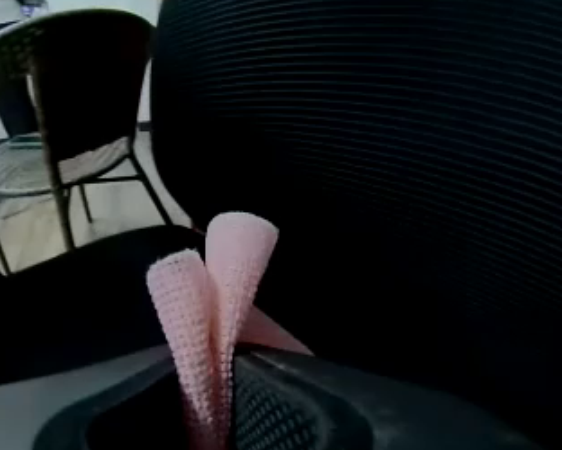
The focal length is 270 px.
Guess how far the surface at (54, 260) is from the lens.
164mm.
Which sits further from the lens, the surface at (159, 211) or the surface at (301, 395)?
The surface at (159, 211).
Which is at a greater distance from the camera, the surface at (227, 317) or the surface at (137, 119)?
The surface at (137, 119).
